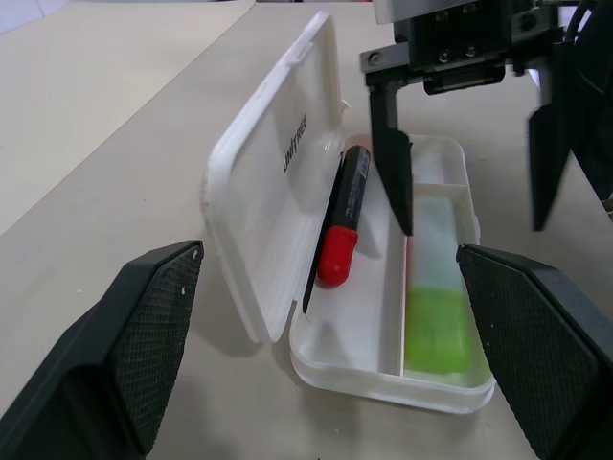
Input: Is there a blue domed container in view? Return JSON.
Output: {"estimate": false}
Input: Quick one: depth of the spot at [342, 348] in metres? Return JSON.
Output: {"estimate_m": 0.167}
Input: Give a pixel on the pencil case, and its distance along the optical axis in metres. Return JSON.
Output: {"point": [287, 181], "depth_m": 0.181}
